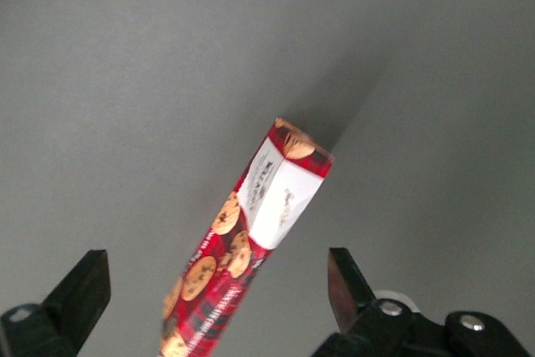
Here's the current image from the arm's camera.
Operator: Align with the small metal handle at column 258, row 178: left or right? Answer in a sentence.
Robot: I can't spot any small metal handle.
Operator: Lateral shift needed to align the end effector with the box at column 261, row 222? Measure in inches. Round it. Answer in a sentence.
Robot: Compared with the fingertips, the box at column 261, row 222 sits off to the side by 1 in to the right.
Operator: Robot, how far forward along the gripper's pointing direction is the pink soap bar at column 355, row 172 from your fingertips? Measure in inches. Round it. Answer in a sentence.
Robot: No pink soap bar in view, so I can't say.
